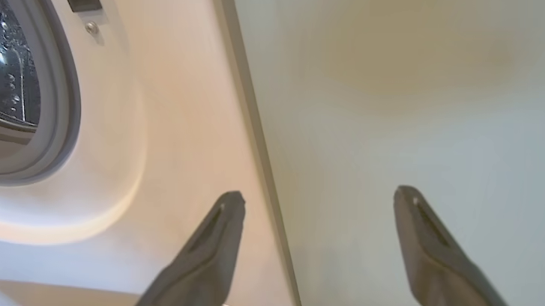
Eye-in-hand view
the spot at (366, 96) or the spot at (449, 271) in front: The spot at (449, 271).
the spot at (534, 244) vs the spot at (160, 242) nearer: The spot at (534, 244).
the spot at (331, 164) distance from lens: 27.3 centimeters.
the spot at (534, 244) distance from the spot at (331, 164): 18.4 centimeters.
closer to camera (the spot at (375, 157) vs the spot at (216, 265)): The spot at (216, 265).
real distance the spot at (449, 271) to the spot at (160, 242): 35.3 centimeters.
